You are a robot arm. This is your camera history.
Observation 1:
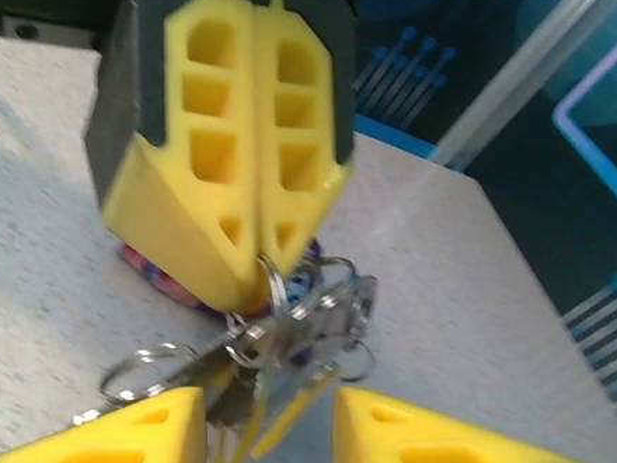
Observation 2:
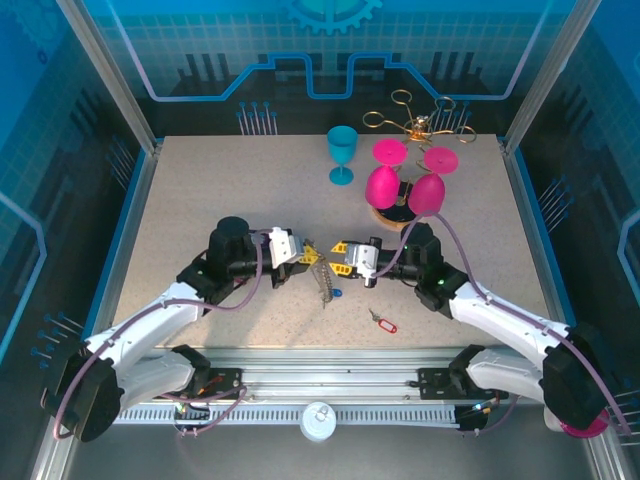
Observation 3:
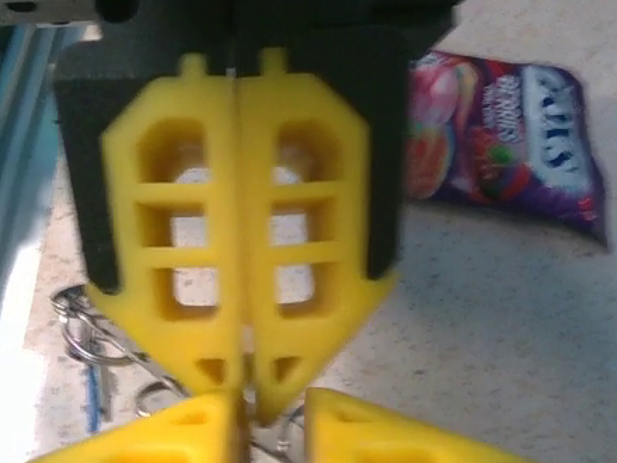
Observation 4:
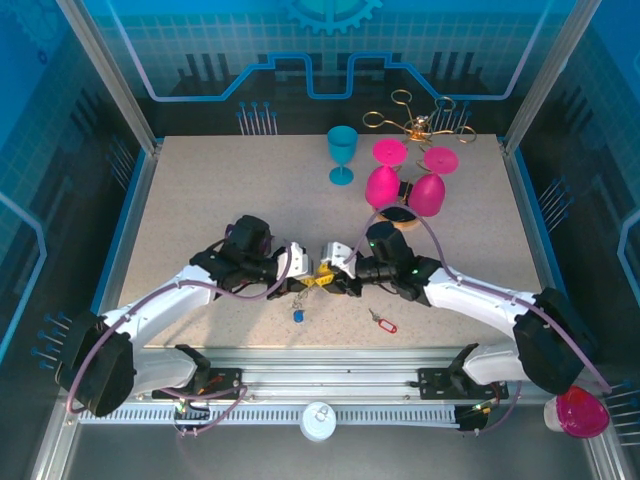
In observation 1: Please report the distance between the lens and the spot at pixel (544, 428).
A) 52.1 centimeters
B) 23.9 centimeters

A

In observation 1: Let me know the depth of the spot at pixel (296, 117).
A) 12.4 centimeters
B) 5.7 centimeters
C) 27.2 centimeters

A

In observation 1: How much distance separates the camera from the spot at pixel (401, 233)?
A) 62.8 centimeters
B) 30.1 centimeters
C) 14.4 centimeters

A

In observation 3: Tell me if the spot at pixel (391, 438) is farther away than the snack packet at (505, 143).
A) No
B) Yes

A

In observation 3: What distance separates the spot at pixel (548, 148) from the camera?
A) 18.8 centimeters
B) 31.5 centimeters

B

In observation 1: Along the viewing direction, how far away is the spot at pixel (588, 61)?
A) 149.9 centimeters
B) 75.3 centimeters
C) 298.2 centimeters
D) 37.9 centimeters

B

